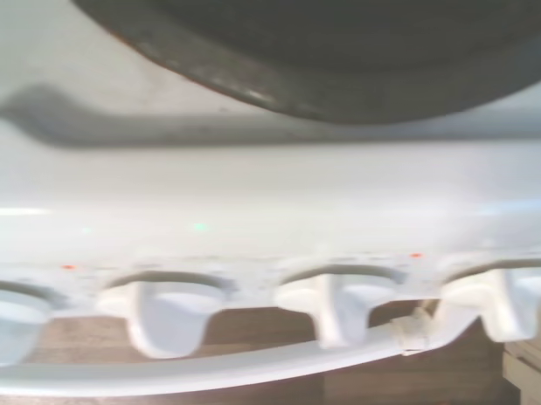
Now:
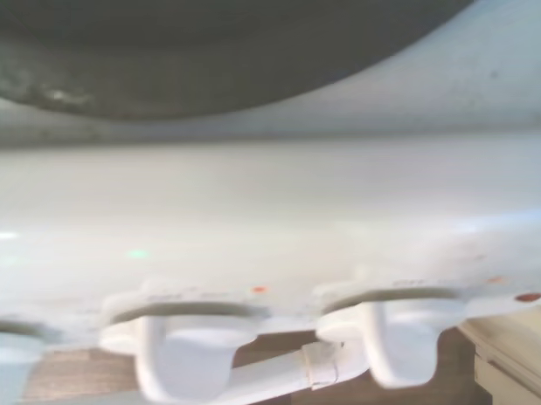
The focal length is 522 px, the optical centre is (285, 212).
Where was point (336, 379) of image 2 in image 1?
[427, 347]
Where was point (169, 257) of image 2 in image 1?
[373, 224]
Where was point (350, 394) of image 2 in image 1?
[381, 386]
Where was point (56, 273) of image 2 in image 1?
[289, 234]
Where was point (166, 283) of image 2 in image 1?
[356, 245]
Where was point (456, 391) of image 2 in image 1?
[485, 386]
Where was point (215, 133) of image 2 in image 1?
[409, 131]
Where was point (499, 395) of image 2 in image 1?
[527, 390]
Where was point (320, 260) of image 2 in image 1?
[480, 230]
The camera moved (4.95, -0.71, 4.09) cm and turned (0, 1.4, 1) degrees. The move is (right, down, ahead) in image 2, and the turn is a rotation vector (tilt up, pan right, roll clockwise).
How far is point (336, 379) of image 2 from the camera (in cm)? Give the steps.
Same point in image 1: (427, 347)
Lens distortion: small
With the camera's turn undone = (427, 347) rotated by (0, -1.4, -1) degrees = (416, 344)
Disparity in x = 416 - 336 = 80 px
Pixels from centre = 416 - 285 = 131 px
Depth = (focal length * move right - pixels from centre * move ahead) / disparity = (522 * 4.95 - 131 * 4.09) / 80 = (2583.9 - 535.79) / 80 = 2048.11 / 80 = 25.6 cm
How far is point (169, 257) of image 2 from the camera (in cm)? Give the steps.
Same point in image 1: (373, 224)
Lens distortion: small
With the camera's turn undone = (373, 224) rotated by (0, -1.4, -1) degrees = (360, 223)
Disparity in x = 360 - 169 = 191 px
Pixels from centre = 360 - 285 = 75 px
Depth = (focal length * move right - pixels from centre * move ahead) / disparity = (522 * 4.95 - 75 * 4.09) / 191 = (2583.9 - 306.75) / 191 = 2277.15 / 191 = 11.9 cm
